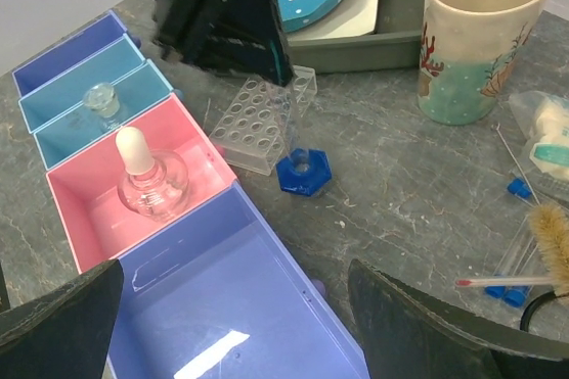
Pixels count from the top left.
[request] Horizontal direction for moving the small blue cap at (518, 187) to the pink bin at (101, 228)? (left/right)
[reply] Left.
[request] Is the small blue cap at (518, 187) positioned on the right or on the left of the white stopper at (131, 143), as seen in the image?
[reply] Right.
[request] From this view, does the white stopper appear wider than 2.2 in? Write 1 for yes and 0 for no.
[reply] 0
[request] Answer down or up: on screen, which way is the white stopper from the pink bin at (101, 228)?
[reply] Up.
